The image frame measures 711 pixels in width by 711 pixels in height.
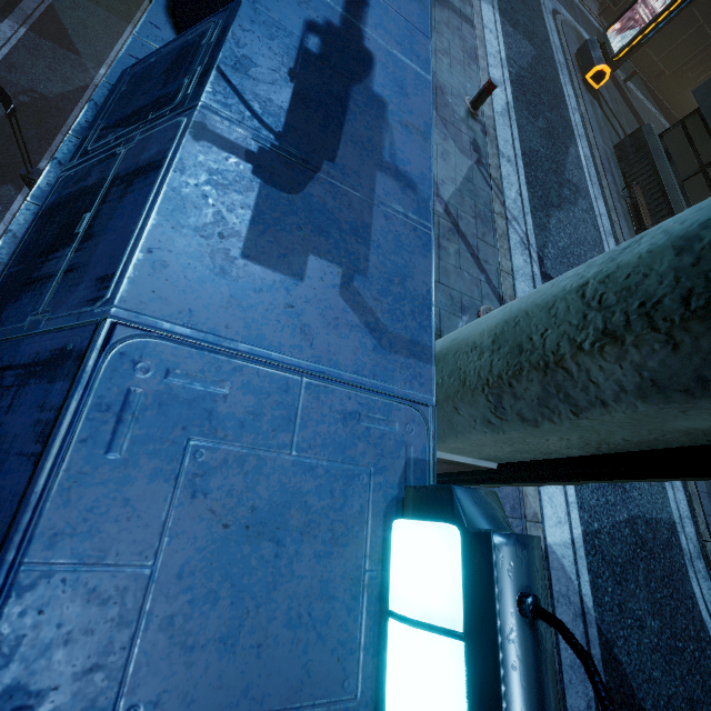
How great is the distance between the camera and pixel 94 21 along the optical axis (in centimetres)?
1748

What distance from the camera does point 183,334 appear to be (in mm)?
1085

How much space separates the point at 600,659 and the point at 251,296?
5805 mm

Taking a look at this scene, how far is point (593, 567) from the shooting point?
15.3 feet

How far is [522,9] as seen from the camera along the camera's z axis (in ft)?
38.3

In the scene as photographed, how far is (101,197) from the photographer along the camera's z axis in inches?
55.0

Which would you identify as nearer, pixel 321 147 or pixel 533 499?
pixel 321 147

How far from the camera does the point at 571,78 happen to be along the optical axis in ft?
39.4

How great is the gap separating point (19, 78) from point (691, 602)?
26.3m

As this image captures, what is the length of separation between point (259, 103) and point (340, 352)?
117 cm

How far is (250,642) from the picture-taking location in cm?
92

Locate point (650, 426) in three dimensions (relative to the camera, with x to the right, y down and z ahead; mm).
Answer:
(1283, 307, 1547)

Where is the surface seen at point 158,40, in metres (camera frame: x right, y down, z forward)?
(-1.35, -2.16, 2.43)

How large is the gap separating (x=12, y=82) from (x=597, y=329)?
2294 cm

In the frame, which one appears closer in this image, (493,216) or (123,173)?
(123,173)

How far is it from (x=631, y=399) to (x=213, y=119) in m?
1.97

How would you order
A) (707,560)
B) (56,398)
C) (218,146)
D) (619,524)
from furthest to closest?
1. (707,560)
2. (619,524)
3. (218,146)
4. (56,398)

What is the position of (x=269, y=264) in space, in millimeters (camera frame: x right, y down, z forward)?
(-319, -336, 1317)

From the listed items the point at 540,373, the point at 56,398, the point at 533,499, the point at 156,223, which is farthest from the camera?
the point at 533,499

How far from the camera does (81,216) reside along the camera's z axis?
1.40 metres

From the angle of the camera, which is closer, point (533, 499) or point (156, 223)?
point (156, 223)

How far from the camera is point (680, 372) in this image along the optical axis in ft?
4.08

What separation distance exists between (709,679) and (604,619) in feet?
8.11
